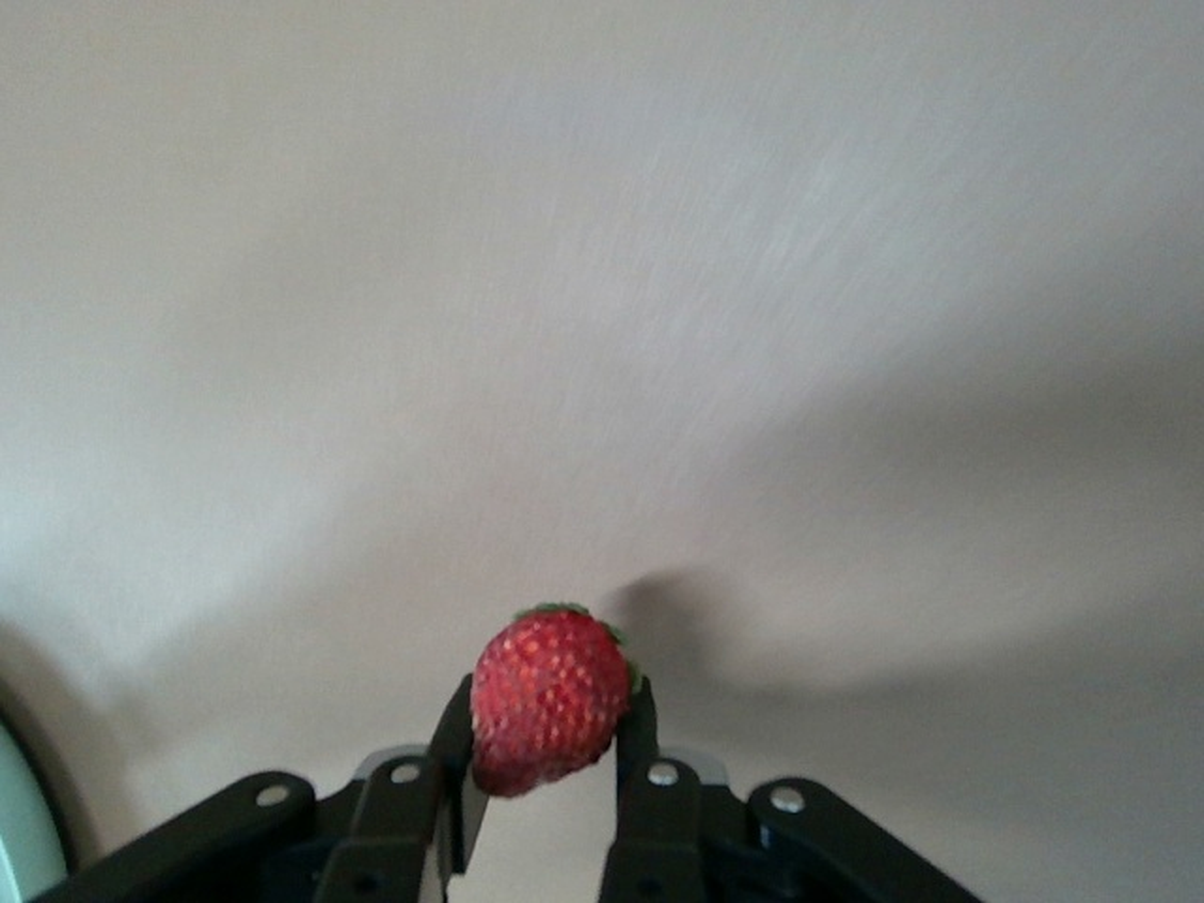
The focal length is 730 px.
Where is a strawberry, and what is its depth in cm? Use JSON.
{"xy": [554, 681], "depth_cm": 12.7}
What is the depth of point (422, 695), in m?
0.201
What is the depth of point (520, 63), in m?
0.158
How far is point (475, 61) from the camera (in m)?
0.163
